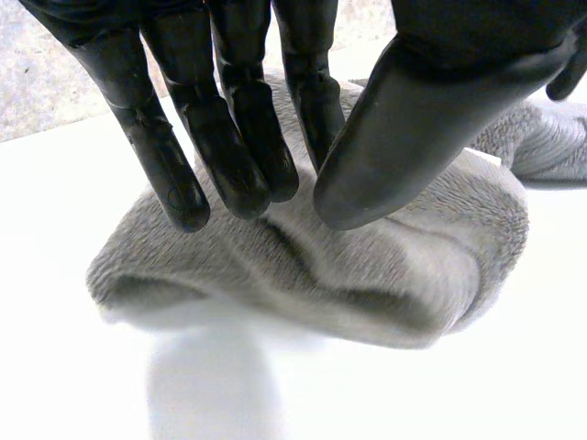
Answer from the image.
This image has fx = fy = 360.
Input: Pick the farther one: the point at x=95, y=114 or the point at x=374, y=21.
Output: The point at x=374, y=21
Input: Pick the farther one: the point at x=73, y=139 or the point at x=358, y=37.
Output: The point at x=358, y=37
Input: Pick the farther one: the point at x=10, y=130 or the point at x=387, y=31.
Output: The point at x=387, y=31
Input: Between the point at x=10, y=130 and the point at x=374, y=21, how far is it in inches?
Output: 32.1 inches
